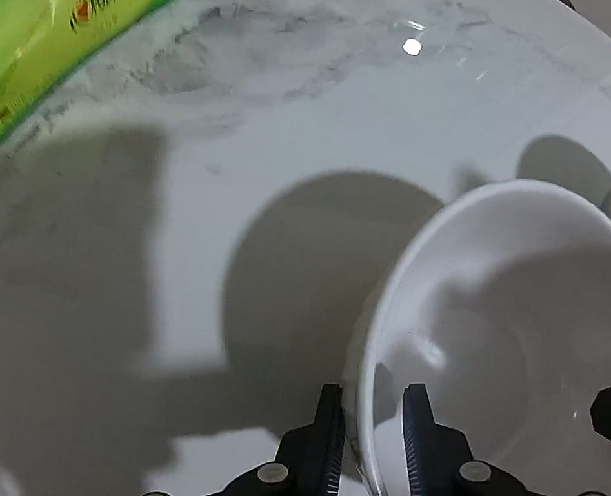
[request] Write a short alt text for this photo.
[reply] A gripper's two black fingers straddle the rim of a white bowl on a pale, grey-veined surface.
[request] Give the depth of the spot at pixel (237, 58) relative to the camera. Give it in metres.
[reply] ~0.174 metres
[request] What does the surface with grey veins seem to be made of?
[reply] Marble or a marble-look material
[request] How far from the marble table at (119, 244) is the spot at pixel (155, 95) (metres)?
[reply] ~0.069 metres
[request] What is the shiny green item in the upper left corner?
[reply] Part of a plastic packet
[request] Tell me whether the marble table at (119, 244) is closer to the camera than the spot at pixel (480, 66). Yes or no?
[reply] yes
